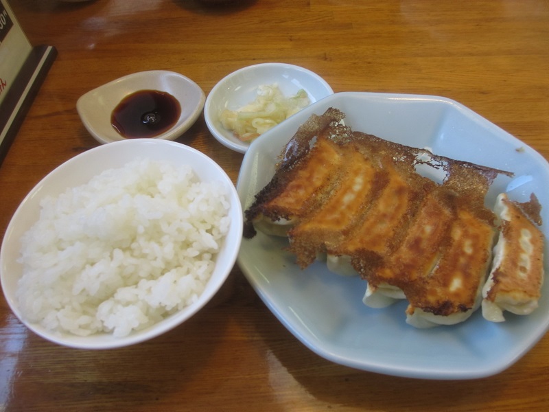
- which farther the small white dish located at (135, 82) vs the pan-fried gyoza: the small white dish
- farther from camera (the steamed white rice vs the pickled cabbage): the pickled cabbage
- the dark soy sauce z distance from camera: 384 millimetres
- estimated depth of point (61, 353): 278 millimetres
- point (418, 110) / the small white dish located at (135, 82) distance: 216 millimetres
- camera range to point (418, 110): 325 millimetres
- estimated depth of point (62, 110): 398 millimetres
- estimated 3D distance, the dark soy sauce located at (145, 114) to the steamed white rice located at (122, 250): 160 millimetres
